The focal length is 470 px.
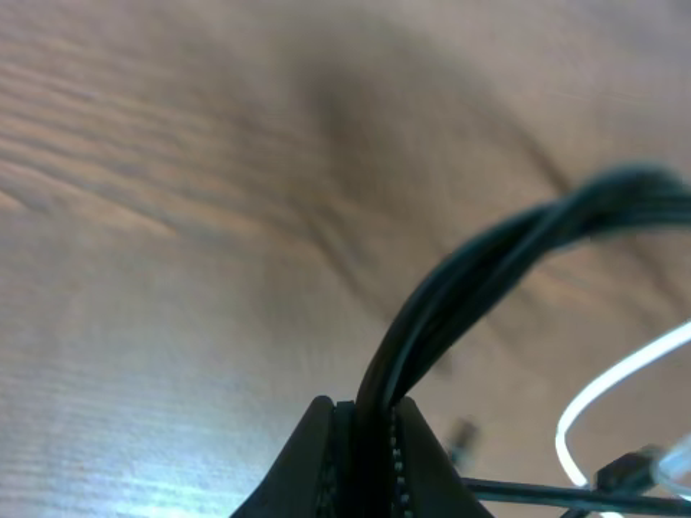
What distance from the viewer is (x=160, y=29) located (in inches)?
10.47

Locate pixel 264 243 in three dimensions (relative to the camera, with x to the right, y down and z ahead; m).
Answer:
(-0.044, -0.008, 0.256)

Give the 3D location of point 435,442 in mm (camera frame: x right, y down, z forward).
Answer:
(14, 29, 74)

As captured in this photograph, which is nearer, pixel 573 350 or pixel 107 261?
pixel 107 261

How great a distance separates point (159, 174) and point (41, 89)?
0.074 meters

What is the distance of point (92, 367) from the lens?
9.06 inches

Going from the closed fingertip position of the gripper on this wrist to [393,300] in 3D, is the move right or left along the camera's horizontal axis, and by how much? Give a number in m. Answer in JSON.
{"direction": "right", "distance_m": 0.025}

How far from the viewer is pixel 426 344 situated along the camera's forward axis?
98 mm

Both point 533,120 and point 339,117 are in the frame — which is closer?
point 339,117

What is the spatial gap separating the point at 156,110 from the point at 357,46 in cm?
12.5

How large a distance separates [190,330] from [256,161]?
0.098 metres

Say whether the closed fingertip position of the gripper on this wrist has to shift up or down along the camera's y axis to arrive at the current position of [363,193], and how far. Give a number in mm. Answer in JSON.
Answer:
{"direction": "up", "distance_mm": 72}

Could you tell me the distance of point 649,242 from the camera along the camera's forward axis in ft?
0.997

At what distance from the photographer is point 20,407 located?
0.728ft

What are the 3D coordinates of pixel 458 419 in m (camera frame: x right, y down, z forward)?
(0.063, 0.090, 0.260)

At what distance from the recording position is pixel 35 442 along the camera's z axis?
0.723ft

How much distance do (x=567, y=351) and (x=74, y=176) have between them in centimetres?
29.4

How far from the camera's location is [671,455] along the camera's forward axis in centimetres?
28.1

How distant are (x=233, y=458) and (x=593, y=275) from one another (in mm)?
239

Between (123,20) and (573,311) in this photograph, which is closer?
(123,20)

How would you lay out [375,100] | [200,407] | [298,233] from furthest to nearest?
[375,100] > [298,233] > [200,407]

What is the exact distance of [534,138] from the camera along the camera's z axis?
0.301m

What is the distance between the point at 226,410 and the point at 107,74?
0.625 ft

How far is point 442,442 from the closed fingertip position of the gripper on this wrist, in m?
0.182

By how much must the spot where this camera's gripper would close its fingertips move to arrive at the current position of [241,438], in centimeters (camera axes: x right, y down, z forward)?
(-5.5, 5.7, 14.2)

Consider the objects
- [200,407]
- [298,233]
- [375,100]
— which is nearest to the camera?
[200,407]

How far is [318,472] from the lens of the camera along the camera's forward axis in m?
0.067
